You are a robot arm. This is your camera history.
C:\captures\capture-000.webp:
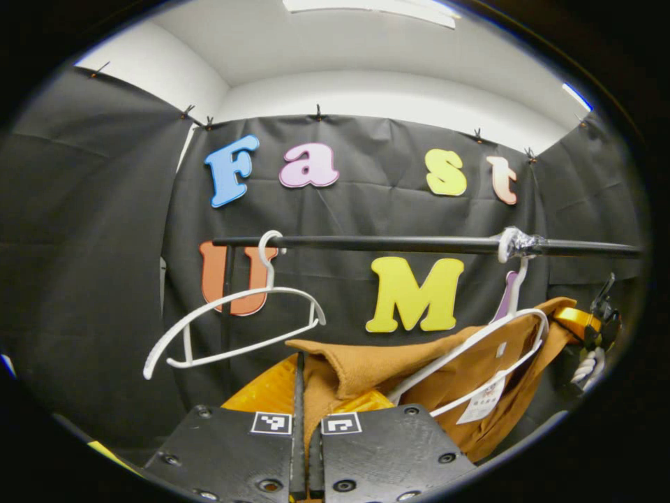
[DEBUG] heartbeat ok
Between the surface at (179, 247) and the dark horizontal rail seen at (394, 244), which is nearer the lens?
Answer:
The dark horizontal rail seen at (394, 244) is nearer the lens.
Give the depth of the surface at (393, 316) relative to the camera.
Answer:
0.700 meters or so.
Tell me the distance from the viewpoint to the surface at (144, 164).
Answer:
Approximately 0.523 meters.
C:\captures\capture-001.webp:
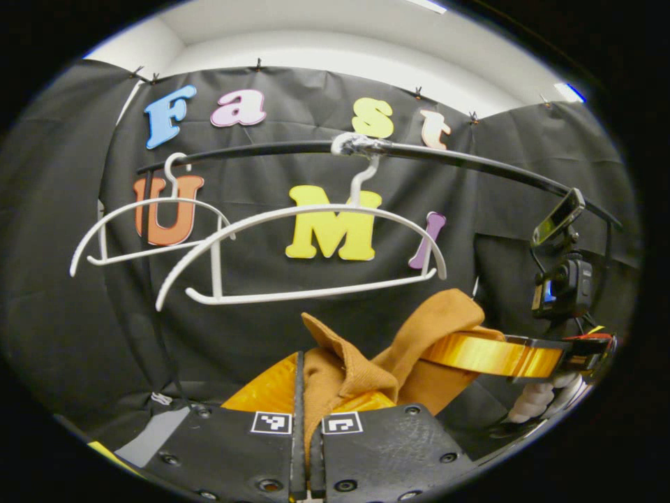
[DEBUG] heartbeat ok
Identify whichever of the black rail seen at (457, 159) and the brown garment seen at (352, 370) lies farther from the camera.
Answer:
That's the black rail.
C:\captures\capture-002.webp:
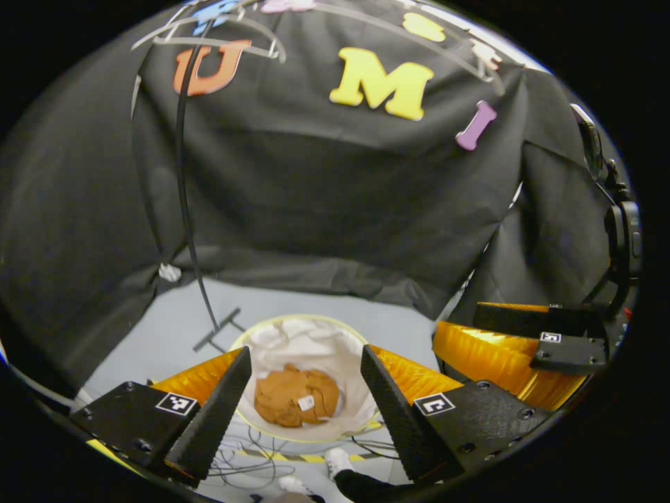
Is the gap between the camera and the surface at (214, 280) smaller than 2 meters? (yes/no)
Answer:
Yes.
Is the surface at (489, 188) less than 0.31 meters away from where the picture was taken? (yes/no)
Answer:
No.
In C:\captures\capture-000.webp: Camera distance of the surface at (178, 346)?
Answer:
It's about 0.646 meters away.
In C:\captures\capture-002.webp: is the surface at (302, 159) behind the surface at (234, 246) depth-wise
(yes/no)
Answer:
No.
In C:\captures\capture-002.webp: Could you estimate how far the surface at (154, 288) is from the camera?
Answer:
Somewhere near 0.813 meters.
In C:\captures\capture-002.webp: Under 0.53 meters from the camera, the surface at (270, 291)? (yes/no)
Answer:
No.
